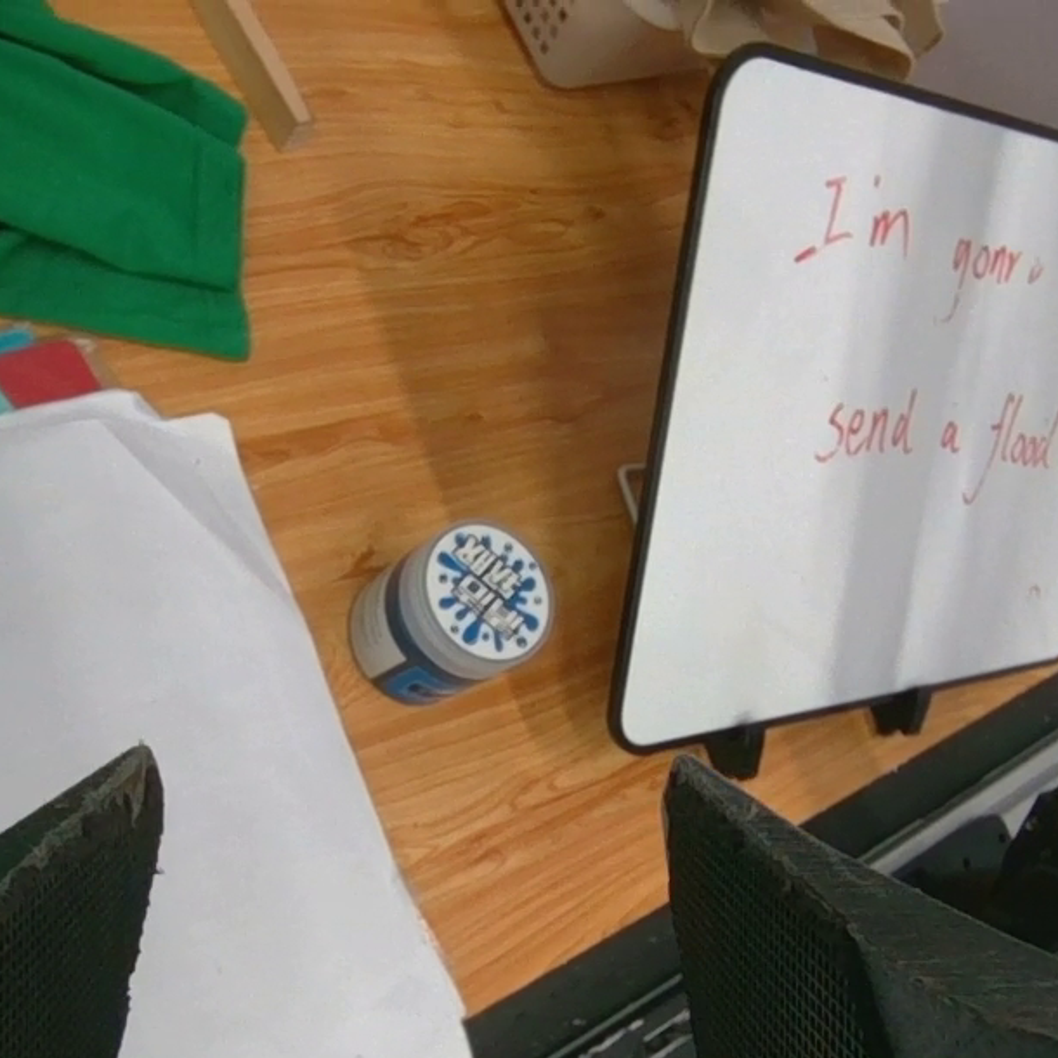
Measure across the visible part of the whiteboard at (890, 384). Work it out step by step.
Physical size ≈ 29.5 cm
Opposite edges: (797, 715), (969, 108)
Size in pixels = √((969 - 797)² + (715 - 108)²) = 631 px
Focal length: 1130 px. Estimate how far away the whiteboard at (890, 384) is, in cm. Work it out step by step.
Depth = focal length · physical size / size in pixels = 1130 · 29.5 / 631 = 52.8 cm
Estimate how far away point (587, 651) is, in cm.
57.1
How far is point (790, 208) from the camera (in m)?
0.46
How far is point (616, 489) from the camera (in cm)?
61.2
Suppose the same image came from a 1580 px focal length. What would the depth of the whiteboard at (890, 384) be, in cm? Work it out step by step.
Depth = focal length · physical size / size in pixels = 1580 · 29.5 / 631 = 73.9 cm
